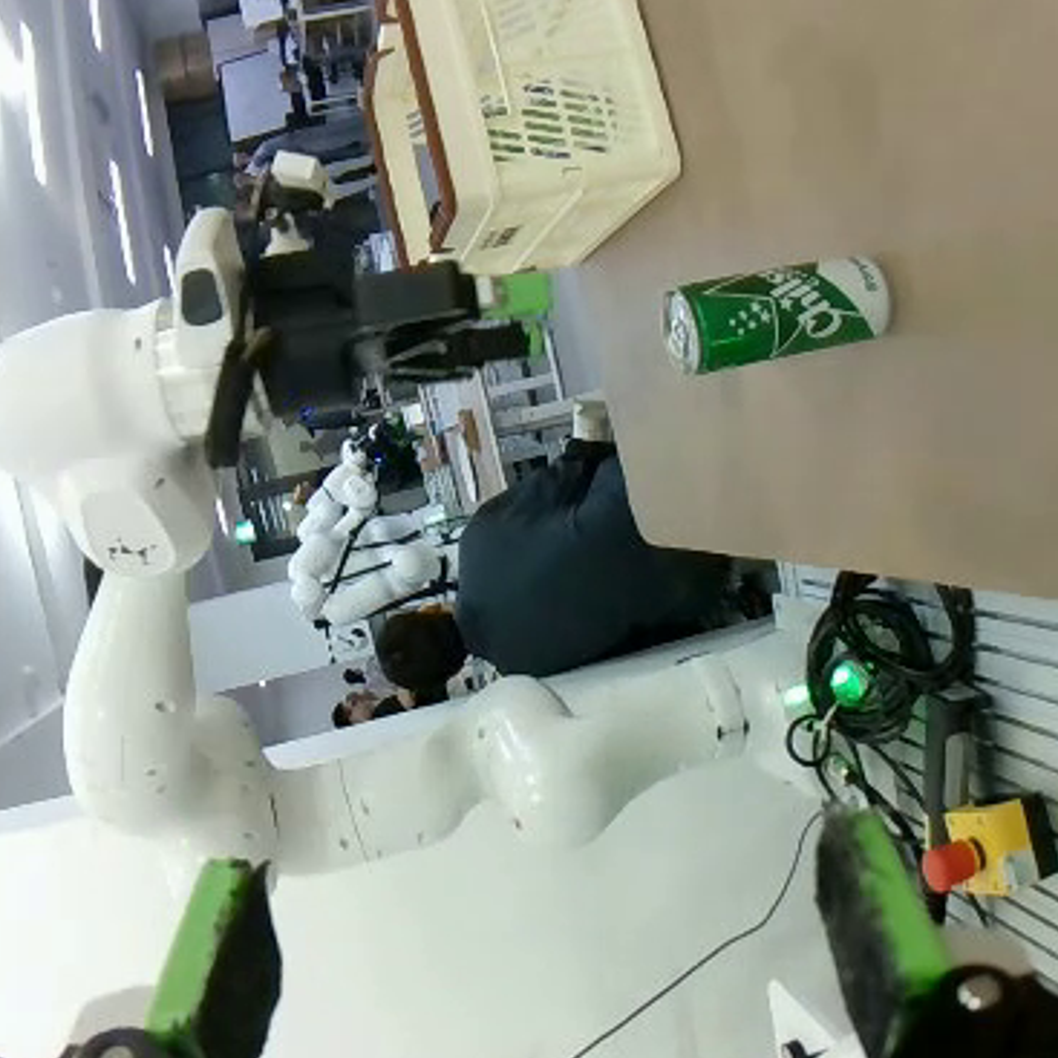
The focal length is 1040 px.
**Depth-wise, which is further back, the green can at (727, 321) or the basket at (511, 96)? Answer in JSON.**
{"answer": "basket"}

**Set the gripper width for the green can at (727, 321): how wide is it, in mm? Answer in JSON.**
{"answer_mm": 50}

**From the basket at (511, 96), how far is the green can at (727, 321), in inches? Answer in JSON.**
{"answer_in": 13.6}

